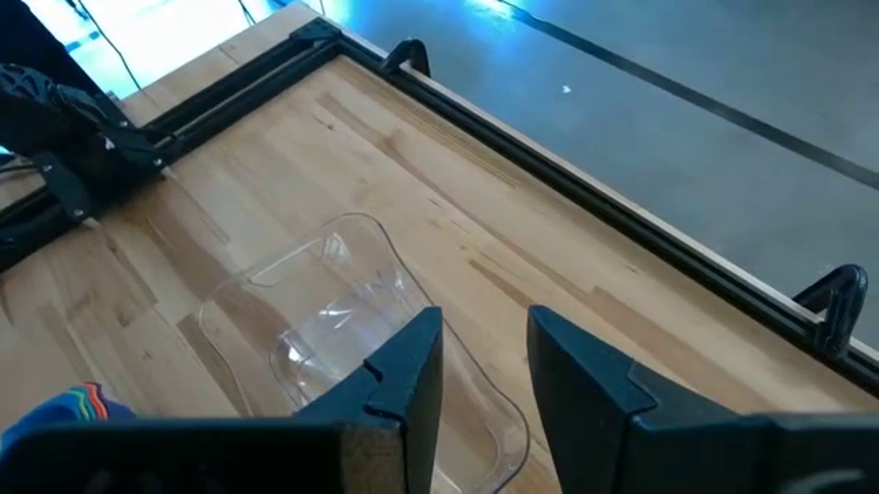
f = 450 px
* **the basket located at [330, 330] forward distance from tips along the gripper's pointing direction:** 30.5 centimeters
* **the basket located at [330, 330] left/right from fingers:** 13.3 centimeters to the left
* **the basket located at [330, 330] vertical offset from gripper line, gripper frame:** 18.5 centimeters down
